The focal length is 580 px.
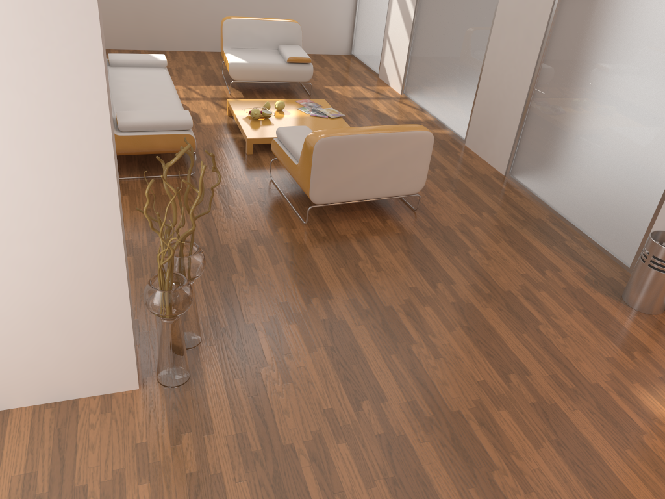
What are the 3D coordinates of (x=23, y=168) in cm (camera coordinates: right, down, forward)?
(-103, -27, 192)

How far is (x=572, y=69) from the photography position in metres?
4.22

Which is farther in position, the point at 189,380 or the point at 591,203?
the point at 591,203

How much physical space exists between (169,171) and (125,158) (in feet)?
1.38

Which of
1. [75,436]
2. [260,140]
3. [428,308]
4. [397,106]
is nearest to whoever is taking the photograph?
[75,436]

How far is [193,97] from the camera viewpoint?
602 centimetres

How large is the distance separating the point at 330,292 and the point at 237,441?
1160mm

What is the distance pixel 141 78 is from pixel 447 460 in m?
4.29

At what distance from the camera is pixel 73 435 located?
2.34 m

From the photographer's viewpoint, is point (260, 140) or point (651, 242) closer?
point (651, 242)

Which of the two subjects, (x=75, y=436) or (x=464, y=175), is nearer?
(x=75, y=436)

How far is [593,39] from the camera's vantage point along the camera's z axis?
4.01 metres

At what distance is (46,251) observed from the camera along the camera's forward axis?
2097 mm

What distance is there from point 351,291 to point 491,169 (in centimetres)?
242

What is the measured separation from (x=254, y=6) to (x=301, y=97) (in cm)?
198

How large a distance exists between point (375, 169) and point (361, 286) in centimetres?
92

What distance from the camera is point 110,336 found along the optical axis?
2382 millimetres

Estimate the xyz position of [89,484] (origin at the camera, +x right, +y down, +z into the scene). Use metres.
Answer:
(-0.91, 0.88, 2.16)

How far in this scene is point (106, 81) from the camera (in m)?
1.93

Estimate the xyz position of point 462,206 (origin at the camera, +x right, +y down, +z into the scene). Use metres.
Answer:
(1.01, -0.34, 4.48)

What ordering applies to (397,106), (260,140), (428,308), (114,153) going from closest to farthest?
1. (114,153)
2. (428,308)
3. (260,140)
4. (397,106)

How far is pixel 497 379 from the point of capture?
287cm

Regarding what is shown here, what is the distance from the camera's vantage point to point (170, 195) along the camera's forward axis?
2.24 m
